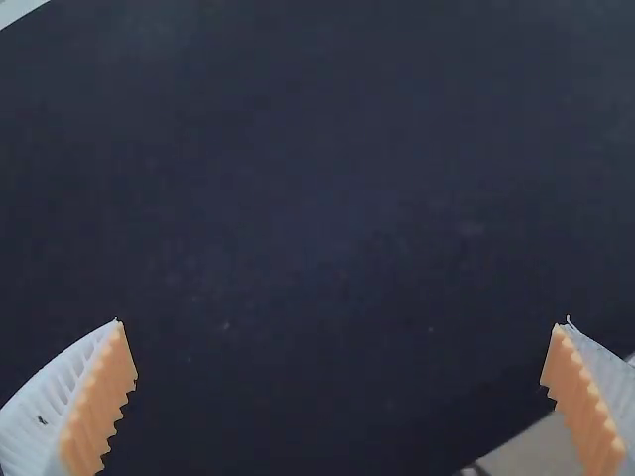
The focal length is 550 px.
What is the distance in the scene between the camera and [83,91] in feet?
1.70

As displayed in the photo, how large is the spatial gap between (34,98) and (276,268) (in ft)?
1.31

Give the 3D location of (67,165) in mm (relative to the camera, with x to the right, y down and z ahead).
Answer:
(-267, -81, 466)

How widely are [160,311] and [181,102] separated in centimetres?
21.1

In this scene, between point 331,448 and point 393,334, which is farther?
point 393,334

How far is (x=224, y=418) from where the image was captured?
0.34 m

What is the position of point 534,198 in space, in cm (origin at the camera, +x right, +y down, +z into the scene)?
(14.6, -3.7, 39.3)

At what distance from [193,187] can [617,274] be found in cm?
33.9

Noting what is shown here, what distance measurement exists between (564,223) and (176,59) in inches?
16.07

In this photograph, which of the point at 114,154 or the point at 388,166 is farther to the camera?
the point at 114,154

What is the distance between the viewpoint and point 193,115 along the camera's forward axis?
472 millimetres

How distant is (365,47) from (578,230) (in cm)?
26.3

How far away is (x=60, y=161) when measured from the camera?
0.47 metres

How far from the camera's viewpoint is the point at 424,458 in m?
0.31

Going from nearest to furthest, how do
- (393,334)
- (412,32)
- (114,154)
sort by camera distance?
(393,334)
(114,154)
(412,32)

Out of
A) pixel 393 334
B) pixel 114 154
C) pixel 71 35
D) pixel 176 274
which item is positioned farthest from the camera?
pixel 71 35

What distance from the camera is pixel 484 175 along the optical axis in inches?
16.08

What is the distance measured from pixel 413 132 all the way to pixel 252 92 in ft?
0.50

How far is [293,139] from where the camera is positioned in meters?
0.44

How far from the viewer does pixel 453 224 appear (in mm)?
390

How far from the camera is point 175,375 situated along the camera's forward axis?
14.02 inches

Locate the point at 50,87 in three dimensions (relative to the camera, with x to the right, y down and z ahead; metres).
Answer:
(-0.347, -0.190, 0.534)

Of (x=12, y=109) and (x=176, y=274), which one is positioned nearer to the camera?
(x=176, y=274)
